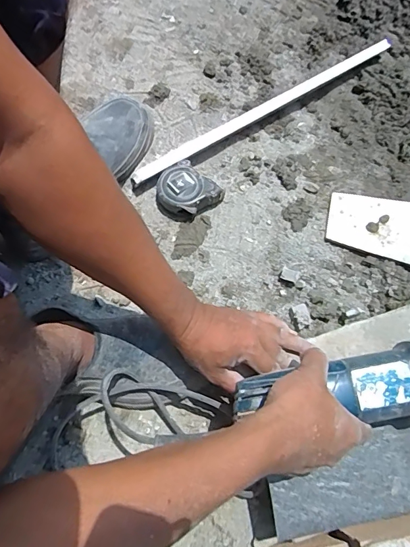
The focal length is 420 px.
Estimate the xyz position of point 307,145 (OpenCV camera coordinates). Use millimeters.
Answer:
(165, -206, 645)

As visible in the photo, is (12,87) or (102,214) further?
(102,214)

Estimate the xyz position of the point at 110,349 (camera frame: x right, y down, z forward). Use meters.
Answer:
(-0.105, 0.084, 0.484)

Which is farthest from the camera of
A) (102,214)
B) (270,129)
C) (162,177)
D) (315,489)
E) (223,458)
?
(270,129)

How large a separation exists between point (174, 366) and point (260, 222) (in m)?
0.236

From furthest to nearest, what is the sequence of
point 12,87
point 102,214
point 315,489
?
point 315,489 > point 102,214 > point 12,87

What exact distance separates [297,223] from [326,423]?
327 millimetres

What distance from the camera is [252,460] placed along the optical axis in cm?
29.5

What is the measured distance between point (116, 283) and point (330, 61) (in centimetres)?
55.1

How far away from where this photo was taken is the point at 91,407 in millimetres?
551

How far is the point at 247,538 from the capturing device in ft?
1.595

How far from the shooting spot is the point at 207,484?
0.919 ft

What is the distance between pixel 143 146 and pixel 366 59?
407 millimetres

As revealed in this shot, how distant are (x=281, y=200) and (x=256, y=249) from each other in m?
0.089

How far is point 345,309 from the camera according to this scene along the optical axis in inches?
21.50

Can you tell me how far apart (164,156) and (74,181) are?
33.2 cm

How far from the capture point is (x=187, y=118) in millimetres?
647

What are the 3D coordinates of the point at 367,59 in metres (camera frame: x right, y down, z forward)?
(0.274, -0.361, 0.664)

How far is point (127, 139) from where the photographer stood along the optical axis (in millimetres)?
588

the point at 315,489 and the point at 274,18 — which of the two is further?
the point at 274,18

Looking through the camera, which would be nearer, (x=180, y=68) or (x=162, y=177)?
(x=162, y=177)

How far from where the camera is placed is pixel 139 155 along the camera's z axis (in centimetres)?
60.9

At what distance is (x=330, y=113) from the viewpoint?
0.662 metres
